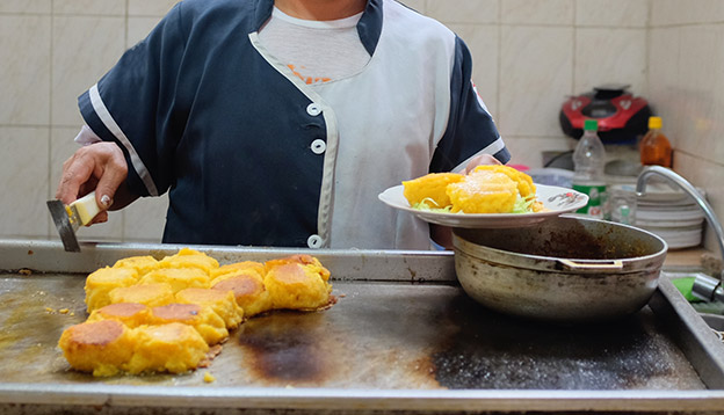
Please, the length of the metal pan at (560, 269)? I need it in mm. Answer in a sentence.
The longest measurement of the metal pan at (560, 269) is around 253 millimetres.
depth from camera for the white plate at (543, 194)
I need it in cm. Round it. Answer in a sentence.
In this image, the depth of the white plate at (543, 194) is roughly 164 centimetres.
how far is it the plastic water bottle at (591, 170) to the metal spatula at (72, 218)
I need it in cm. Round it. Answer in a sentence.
The direct distance between the plastic water bottle at (591, 170) and the metal spatula at (72, 218) works out to 171 centimetres.
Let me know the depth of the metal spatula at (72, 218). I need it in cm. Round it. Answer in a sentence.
The estimated depth of the metal spatula at (72, 218) from the camera is 160 centimetres.
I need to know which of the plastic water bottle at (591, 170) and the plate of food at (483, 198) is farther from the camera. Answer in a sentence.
Measured from the camera, the farther of the plastic water bottle at (591, 170) and the plate of food at (483, 198) is the plastic water bottle.
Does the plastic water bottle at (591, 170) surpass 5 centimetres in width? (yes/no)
Yes
